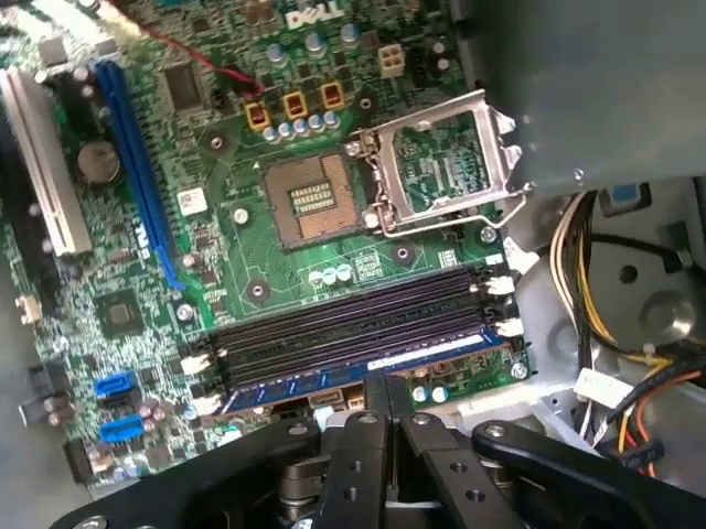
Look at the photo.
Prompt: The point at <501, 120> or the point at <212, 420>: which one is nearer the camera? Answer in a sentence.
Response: The closer one is the point at <501, 120>.

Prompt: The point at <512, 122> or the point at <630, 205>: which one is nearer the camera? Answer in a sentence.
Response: The closer one is the point at <512, 122>.

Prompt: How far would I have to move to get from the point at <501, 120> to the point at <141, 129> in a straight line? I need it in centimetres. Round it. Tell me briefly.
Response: Around 17 centimeters, point to point.

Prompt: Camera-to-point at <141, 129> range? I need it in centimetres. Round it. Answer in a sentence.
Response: I'd say 21 centimeters.

